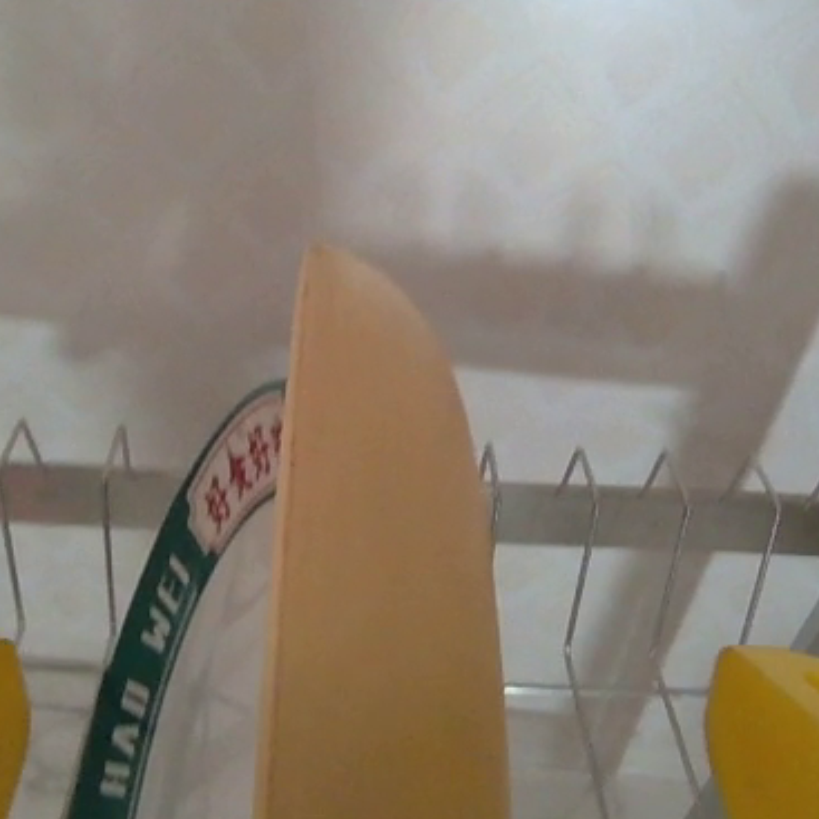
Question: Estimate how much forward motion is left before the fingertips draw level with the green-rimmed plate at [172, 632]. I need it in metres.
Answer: around 0.125 metres

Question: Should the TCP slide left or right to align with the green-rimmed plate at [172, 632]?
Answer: left

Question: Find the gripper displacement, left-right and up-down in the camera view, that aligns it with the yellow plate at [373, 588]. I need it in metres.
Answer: right by 0.001 metres / up by 0.013 metres

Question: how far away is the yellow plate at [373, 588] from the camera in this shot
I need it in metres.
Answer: around 0.089 metres

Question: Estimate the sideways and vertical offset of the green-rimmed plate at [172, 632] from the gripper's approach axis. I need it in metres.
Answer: left by 0.056 metres / down by 0.108 metres

